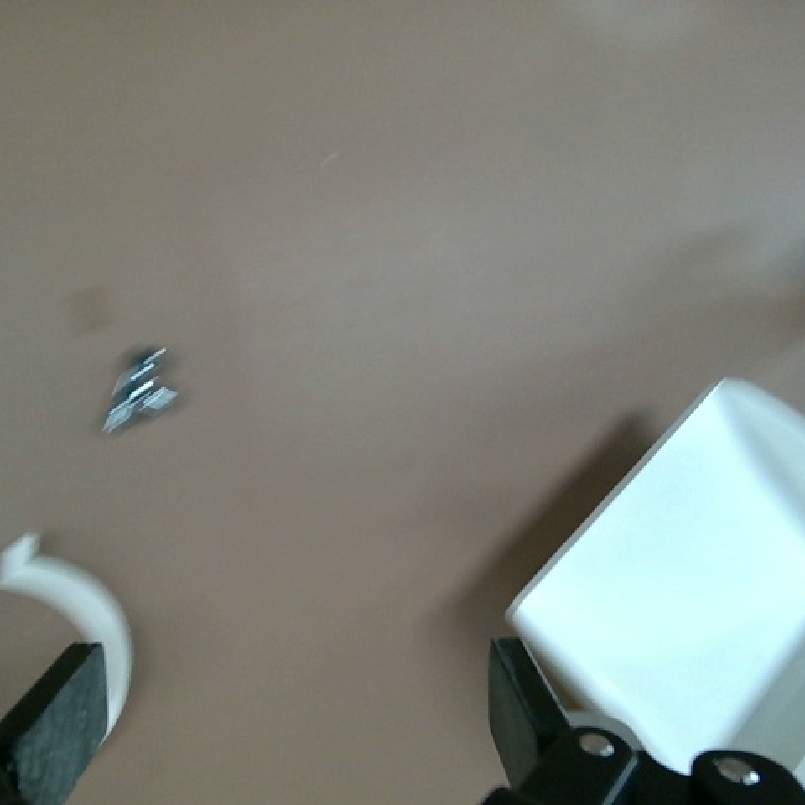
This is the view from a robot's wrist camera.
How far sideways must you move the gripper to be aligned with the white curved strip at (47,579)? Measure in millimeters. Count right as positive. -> -194
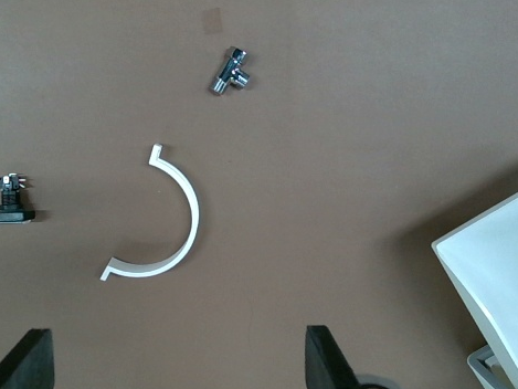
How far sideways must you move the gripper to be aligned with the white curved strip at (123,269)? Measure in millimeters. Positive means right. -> -103
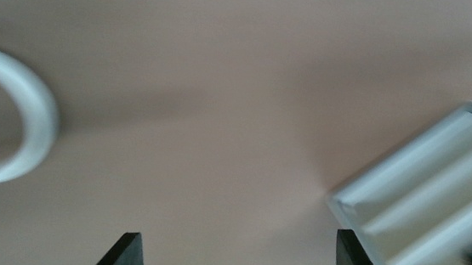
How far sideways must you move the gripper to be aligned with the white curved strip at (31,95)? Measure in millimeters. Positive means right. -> -235
